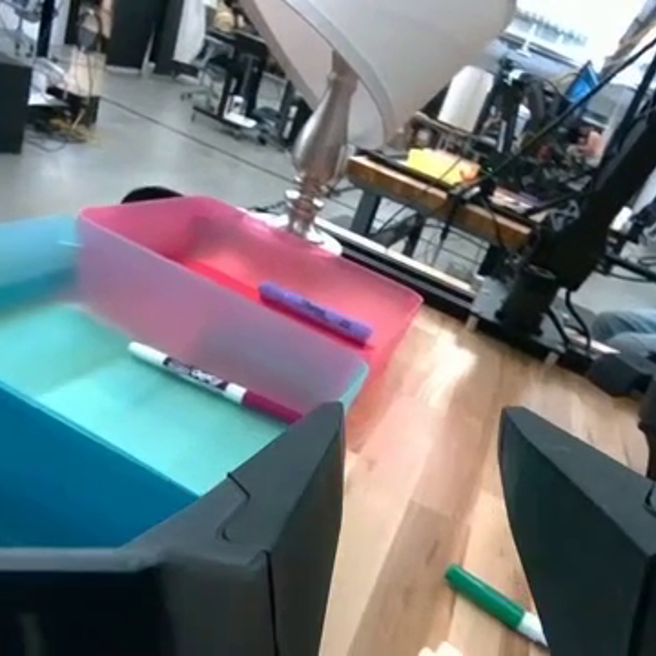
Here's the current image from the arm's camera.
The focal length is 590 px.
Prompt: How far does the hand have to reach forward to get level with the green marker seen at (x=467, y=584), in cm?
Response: 16.4 cm.

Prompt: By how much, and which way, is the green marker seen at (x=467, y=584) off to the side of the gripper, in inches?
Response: 1.5 in right.

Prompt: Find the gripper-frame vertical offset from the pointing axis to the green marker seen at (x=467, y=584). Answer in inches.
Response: 7.4 in down.

